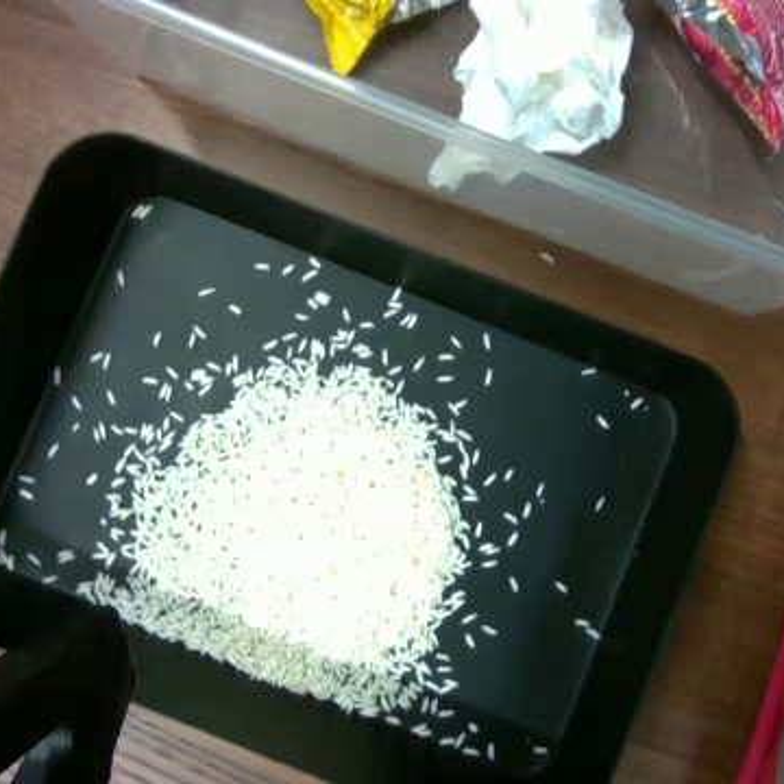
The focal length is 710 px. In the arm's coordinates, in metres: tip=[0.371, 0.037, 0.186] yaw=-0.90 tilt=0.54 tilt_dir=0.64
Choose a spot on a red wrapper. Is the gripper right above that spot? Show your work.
Red wrapper: at (769, 44)
Where the gripper would land: (466, 518)
Gap right in the picture ≈ 0.107 m
Gap up in the picture ≈ 0.173 m
Picture right, in the arm's axes = (cos(yaw), sin(yaw)) = (cos(-0.90), sin(-0.90)) = (0.622, -0.783)
Picture up, in the arm's axes = (-sin(yaw), cos(yaw)) = (0.783, 0.622)
Move = gap right × picture right + gap up × picture up = 0.107 × (0.622, -0.783) + 0.173 × (0.783, 0.622) = (0.202, 0.024) m
Goal = tip + move = (0.371, 0.037) + (0.202, 0.024) = (0.573, 0.061) m
Length of the move = √(0.202² + 0.024²) = 0.203 m
Lined up (within 0.02 m)? 0.203 ≥ 0.02, so no
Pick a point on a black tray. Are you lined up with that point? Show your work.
Black tray: at (552, 695)
Where the gripper would land: (466, 518)
Gap right in the picture ≈ 0.034 m
Gap up in the picture ≈ -0.071 m
Picture right, in the arm's axes = (cos(yaw), sin(yaw)) = (cos(-0.90), sin(-0.90)) = (0.622, -0.783)
Picture up, in the arm's axes = (-sin(yaw), cos(yaw)) = (0.783, 0.622)
Move = gap right × picture right + gap up × picture up = 0.034 × (0.622, -0.783) + (-0.071) × (0.783, 0.622) = (-0.034, -0.071) m
Goal = tip + move = (0.371, 0.037) + (-0.034, -0.071) = (0.337, -0.034) m
Length of the move = √((-0.034)² + (-0.071)²) = 0.079 m
Lined up (within 0.02 m)? 0.079 ≥ 0.02, so no
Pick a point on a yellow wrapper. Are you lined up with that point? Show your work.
Yellow wrapper: at (349, 40)
Where the gripper would land: (466, 518)
Gap right in the picture ≈ -0.050 m
Gap up in the picture ≈ 0.193 m
Picture right, in the arm's axes = (cos(yaw), sin(yaw)) = (cos(-0.90), sin(-0.90)) = (0.622, -0.783)
Picture up, in the arm's axes = (-sin(yaw), cos(yaw)) = (0.783, 0.622)
Move = gap right × picture right + gap up × picture up = -0.050 × (0.622, -0.783) + 0.193 × (0.783, 0.622) = (0.120, 0.159) m
Goal = tip + move = (0.371, 0.037) + (0.120, 0.159) = (0.491, 0.196) m
Length of the move = √(0.120² + 0.159²) = 0.199 m
Lined up (within 0.02 m)? 0.199 ≥ 0.02, so no
